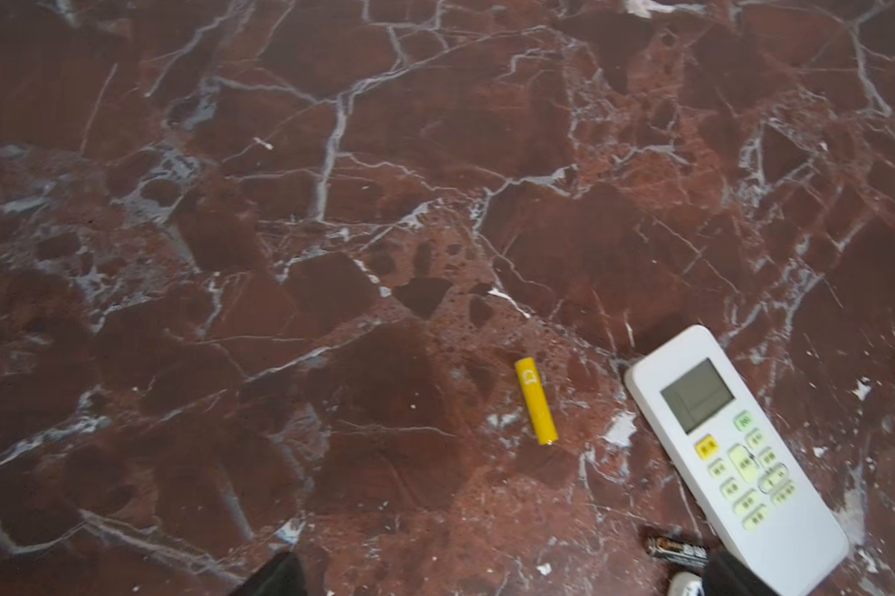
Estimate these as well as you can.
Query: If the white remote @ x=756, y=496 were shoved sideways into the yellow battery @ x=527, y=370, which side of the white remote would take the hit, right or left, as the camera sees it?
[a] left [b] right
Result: a
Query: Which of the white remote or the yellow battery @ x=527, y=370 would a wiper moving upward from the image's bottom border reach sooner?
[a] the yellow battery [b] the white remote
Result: b
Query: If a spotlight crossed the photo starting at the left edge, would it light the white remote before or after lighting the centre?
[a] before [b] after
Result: b
